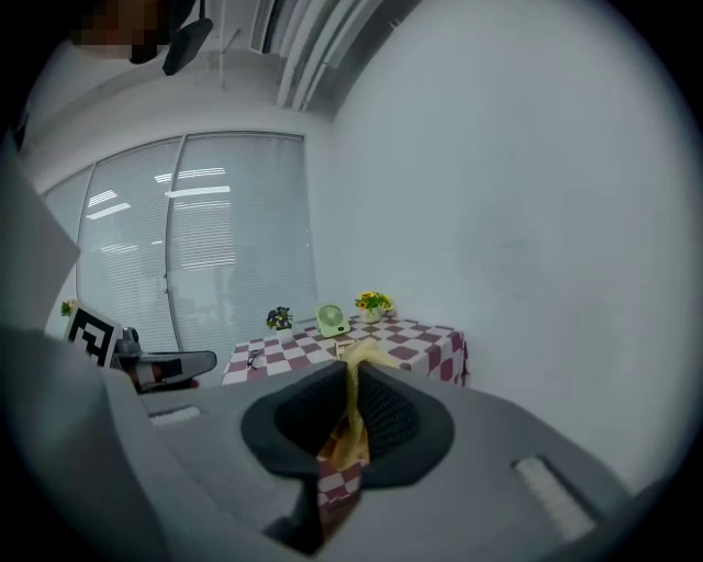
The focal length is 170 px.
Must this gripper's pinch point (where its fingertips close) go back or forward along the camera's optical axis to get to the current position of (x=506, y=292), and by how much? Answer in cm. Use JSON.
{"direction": "forward", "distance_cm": 31.0}

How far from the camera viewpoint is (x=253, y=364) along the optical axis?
470 millimetres

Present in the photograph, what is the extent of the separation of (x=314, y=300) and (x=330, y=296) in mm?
124

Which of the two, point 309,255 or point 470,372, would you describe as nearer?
point 470,372

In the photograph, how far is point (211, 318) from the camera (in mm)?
912

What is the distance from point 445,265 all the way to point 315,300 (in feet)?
3.143

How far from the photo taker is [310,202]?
48.39 inches

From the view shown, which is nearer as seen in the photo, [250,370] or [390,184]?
[250,370]

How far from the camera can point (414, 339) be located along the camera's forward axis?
22.12 inches

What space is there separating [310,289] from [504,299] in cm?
116.3

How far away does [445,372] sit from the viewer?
494 mm

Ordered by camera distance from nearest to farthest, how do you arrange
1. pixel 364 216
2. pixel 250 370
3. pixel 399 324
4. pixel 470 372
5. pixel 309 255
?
pixel 250 370
pixel 470 372
pixel 399 324
pixel 364 216
pixel 309 255

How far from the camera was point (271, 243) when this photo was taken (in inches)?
44.06

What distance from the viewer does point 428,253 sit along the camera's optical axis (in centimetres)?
66.3

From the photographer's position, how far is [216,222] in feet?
3.060

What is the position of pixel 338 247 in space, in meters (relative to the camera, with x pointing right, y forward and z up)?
(-0.117, 1.337, 0.272)

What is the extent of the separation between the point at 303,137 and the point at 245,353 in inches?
67.18

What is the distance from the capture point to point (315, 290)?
4.171 feet

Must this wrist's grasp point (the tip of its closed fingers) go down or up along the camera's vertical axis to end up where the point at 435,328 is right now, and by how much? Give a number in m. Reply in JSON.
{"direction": "down", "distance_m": 0.144}

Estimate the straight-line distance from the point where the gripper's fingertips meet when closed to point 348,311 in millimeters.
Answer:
1195

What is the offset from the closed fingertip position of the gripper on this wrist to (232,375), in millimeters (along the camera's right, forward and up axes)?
(-356, 286, -234)

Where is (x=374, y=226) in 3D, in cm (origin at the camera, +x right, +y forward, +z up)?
(12.4, 95.8, 32.3)

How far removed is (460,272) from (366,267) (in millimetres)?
614

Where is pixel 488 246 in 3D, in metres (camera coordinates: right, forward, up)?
(0.443, 0.451, 0.113)

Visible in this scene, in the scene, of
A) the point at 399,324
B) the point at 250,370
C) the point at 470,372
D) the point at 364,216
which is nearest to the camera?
the point at 250,370

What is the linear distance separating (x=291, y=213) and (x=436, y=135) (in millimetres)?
1060

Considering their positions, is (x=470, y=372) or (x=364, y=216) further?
(x=364, y=216)
